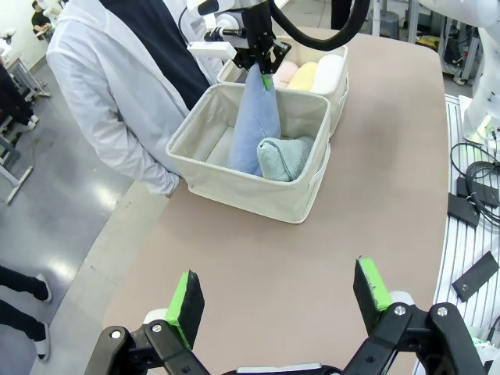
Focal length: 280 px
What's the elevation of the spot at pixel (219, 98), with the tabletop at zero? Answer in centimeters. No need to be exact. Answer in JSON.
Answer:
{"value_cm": 10}
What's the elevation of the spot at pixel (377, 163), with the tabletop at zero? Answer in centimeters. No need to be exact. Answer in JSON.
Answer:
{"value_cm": 0}
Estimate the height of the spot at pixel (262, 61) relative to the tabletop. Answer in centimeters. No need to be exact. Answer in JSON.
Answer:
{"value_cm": 24}
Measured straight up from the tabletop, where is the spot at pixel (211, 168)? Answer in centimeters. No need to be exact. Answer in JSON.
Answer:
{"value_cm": 13}
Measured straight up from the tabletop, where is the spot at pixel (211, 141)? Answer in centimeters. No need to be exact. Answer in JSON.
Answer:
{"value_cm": 2}
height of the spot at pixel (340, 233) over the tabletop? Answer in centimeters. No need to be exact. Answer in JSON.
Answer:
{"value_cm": 0}
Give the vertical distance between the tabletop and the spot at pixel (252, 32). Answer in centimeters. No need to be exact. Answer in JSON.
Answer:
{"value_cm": 31}
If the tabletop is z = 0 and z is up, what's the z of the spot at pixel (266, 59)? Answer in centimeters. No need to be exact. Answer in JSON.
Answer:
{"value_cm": 25}
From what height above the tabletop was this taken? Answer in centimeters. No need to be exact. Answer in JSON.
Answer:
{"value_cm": 51}
